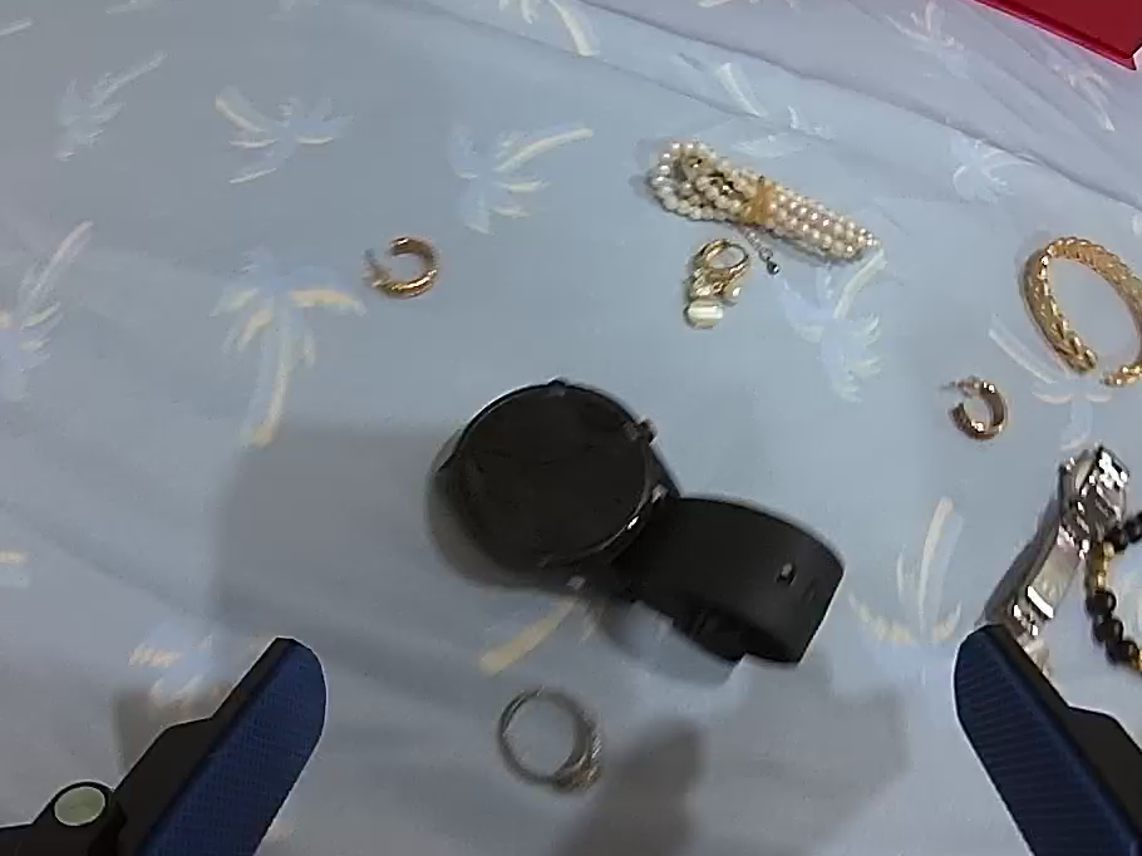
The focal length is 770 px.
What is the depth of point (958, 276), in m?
0.231
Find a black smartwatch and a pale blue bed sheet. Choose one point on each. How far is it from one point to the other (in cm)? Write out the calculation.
Black smartwatch: at (552, 482), depth ≈ 16.5 cm
Pale blue bed sheet: at (21, 392), depth ≈ 16.6 cm
Difference across the image ≈ 15.4 cm
Depth difference = 16.6 - 16.5 = 0.1 cm
Straight-line distance = √(difference across the image² + depth difference²) = √(15.4² + 0.1²) = 15.4 cm
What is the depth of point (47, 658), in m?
0.140
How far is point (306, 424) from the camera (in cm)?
17.7
